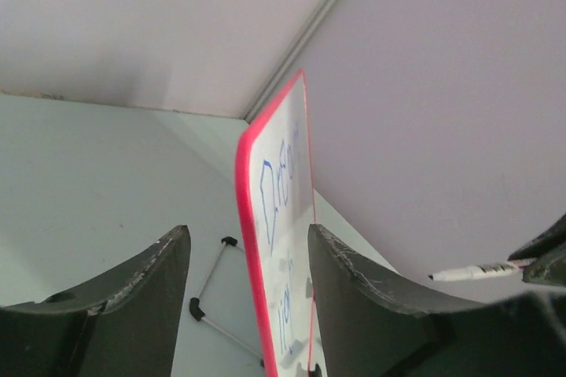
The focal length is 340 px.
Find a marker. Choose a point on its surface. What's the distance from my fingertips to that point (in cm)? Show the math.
Where the fingertips would meet: at (248, 232), depth ≈ 14.9 cm
Marker: at (503, 269), depth ≈ 25.5 cm
Forward = object depth − fingertip depth = 25.5 − 14.9 = 10.6 cm
Right of the fingertips ≈ 19.3 cm
Down from the fingertips ≈ 4.2 cm
Total distance = √(forward² + right² + down²) = √(10.6² + 19.3² + 4.2²) = 22.4 cm
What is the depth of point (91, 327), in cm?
5.8
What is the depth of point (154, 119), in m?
0.664
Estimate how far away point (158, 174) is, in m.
0.535
